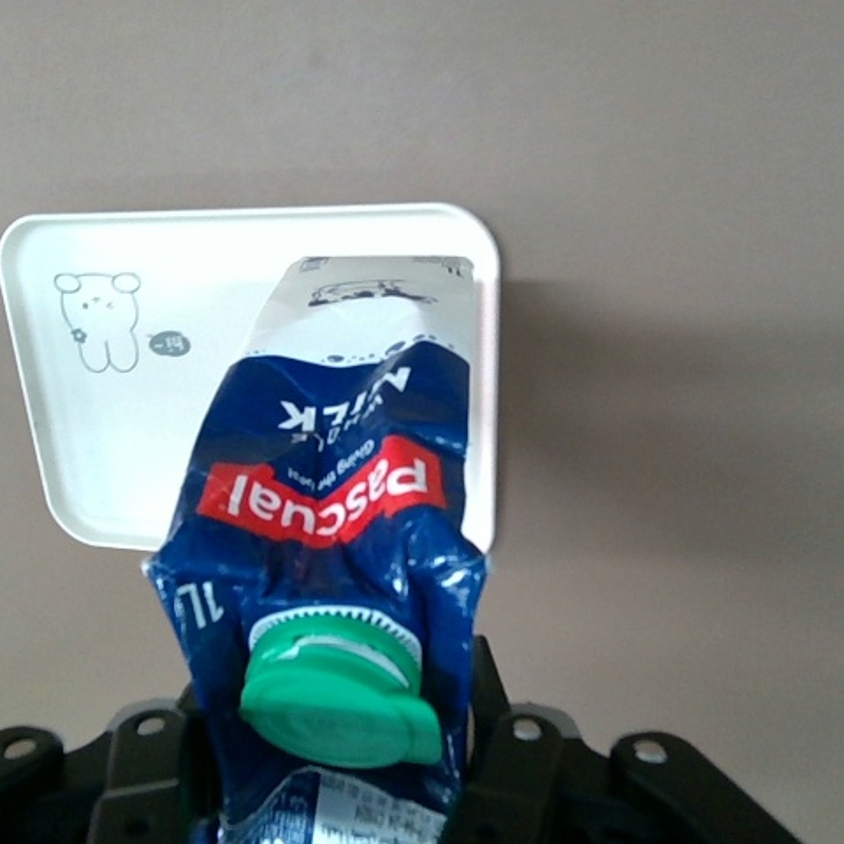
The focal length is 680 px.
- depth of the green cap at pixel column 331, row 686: 10.7 cm
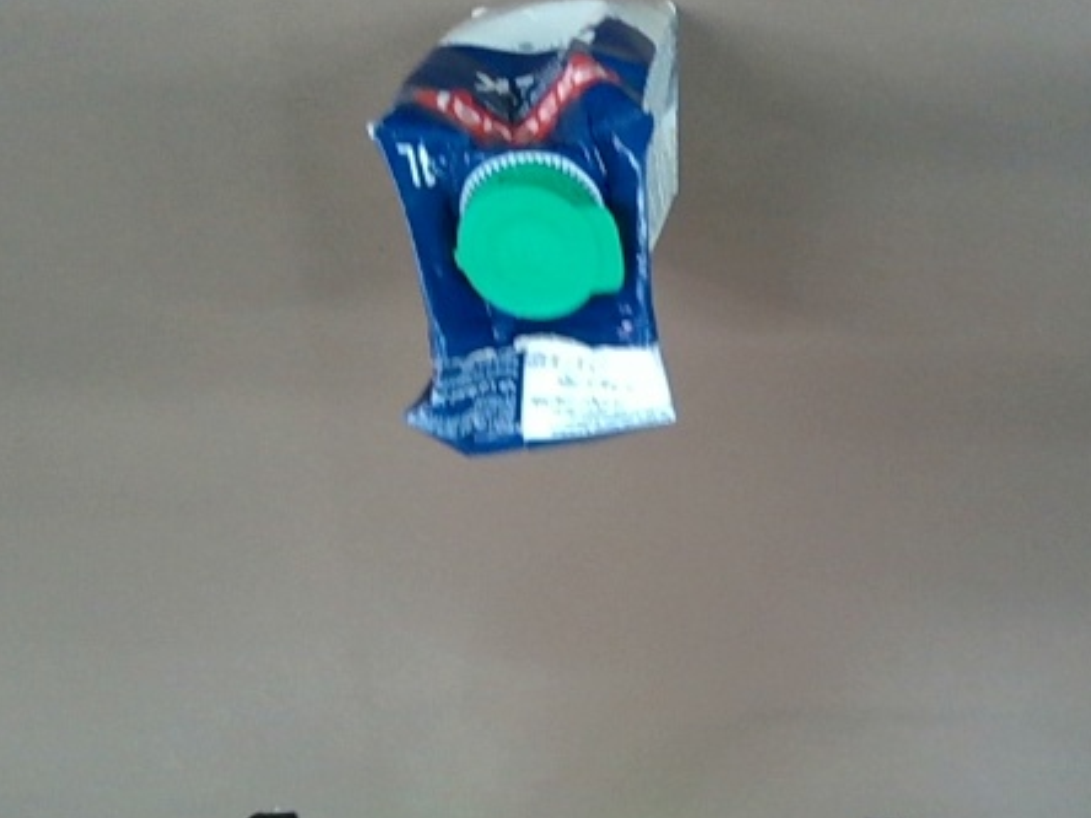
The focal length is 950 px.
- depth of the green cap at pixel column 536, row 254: 19.6 cm
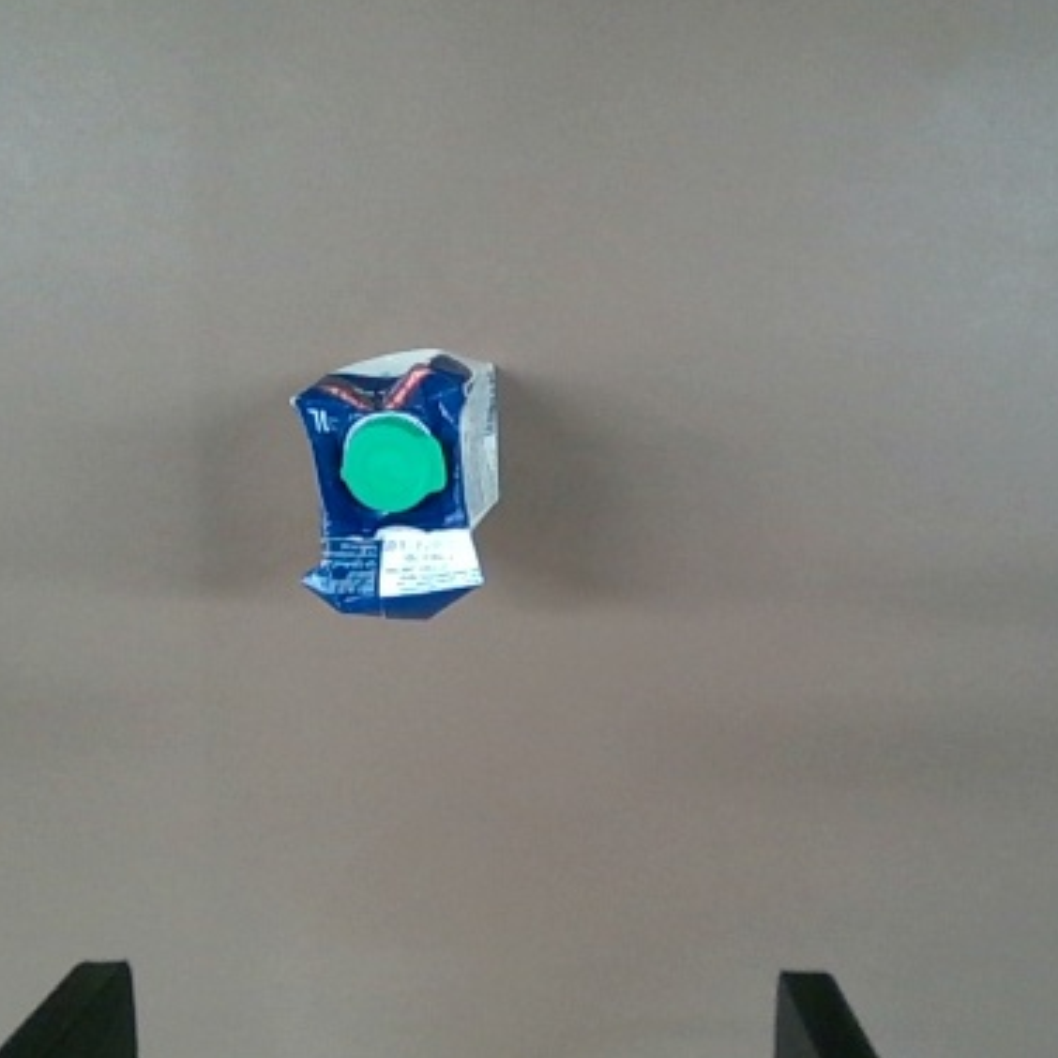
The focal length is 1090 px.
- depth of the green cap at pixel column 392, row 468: 36.4 cm
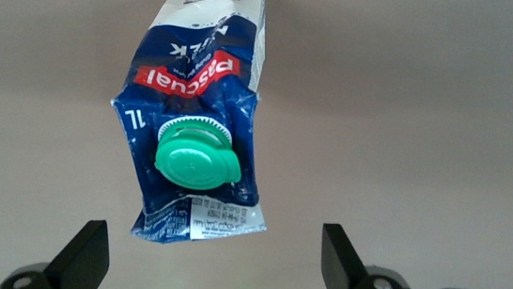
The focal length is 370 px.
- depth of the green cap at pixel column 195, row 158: 14.0 cm
